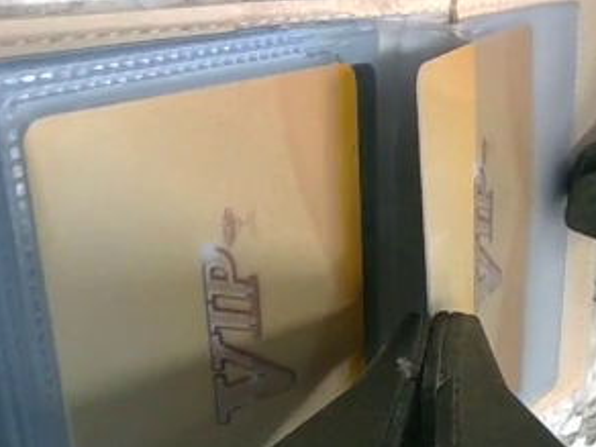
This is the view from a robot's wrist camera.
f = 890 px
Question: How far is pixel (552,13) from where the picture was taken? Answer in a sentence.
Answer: It's 18.2 centimetres away.

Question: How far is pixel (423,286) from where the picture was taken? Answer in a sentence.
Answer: It's 15.1 centimetres away.

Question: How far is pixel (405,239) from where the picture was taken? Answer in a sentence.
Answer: It's 15.3 centimetres away.

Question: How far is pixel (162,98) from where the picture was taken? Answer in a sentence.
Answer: It's 12.5 centimetres away.

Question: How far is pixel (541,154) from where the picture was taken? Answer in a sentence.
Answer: It's 19.1 centimetres away.

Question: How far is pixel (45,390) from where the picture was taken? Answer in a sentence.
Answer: It's 12.5 centimetres away.

